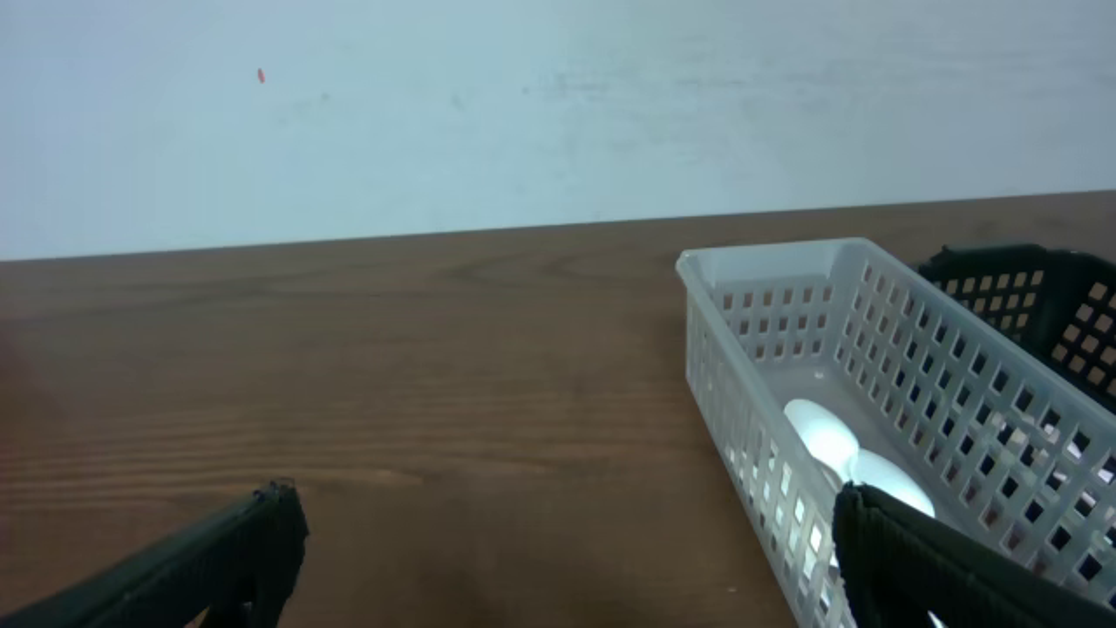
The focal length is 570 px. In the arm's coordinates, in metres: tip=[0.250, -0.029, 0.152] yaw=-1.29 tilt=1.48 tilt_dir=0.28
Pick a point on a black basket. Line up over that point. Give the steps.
Black basket: pixel (1040, 293)
Where the gripper would land: below the image
Error right in the image ≈ 0.298 m
Error up in the image ≈ 0.245 m
Image right, in the arm's axes = (cos(yaw), sin(yaw)) = (cos(-1.29), sin(-1.29)) = (0.277, -0.961)
Image up, in the arm's axes = (-sin(yaw), cos(yaw)) = (0.961, 0.277)
Move = error right × image right + error up × image up = 0.298 × (0.277, -0.961) + 0.245 × (0.961, 0.277) = (0.318, -0.219) m
Target = tip + move = (0.250, -0.029) + (0.318, -0.219) = (0.568, -0.248) m
Length of the move = √(0.318² + (-0.219)²) = 0.386 m
Lined up before moving (within 0.02 m)? 0.386 ≥ 0.02, so no
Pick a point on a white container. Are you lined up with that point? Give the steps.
White container: pixel (820, 325)
Where the gripper would land: below the image
Error right in the image ≈ 0.171 m
Error up in the image ≈ 0.259 m
Image right, in the arm's axes = (cos(yaw), sin(yaw)) = (cos(-1.29), sin(-1.29)) = (0.277, -0.961)
Image up, in the arm's axes = (-sin(yaw), cos(yaw)) = (0.961, 0.277)
Move = error right × image right + error up × image up = 0.171 × (0.277, -0.961) + 0.259 × (0.961, 0.277) = (0.296, -0.093) m
Target = tip + move = (0.250, -0.029) + (0.296, -0.093) = (0.546, -0.122) m
Length of the move = √(0.296² + (-0.093)²) = 0.310 m
Lined up (within 0.02 m)? 0.310 ≥ 0.02, so no
